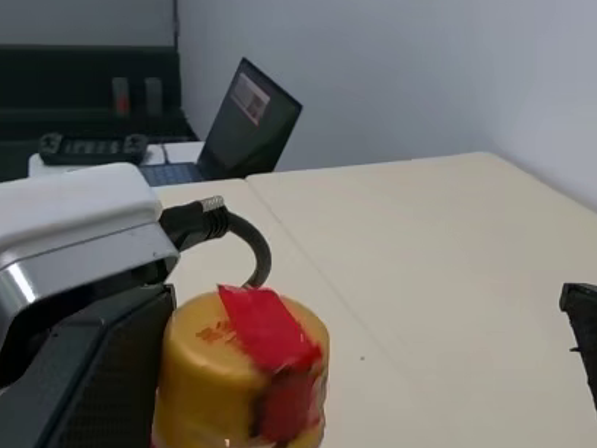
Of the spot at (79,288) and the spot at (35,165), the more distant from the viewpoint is the spot at (35,165).
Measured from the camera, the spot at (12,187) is one hundred eighteen millimetres away.
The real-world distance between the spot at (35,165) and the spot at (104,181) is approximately nine hundred twenty-three millimetres.
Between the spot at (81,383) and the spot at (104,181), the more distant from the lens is the spot at (104,181).
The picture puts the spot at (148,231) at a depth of one hundred twenty-seven millimetres.
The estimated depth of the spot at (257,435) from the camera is ninety-one millimetres.
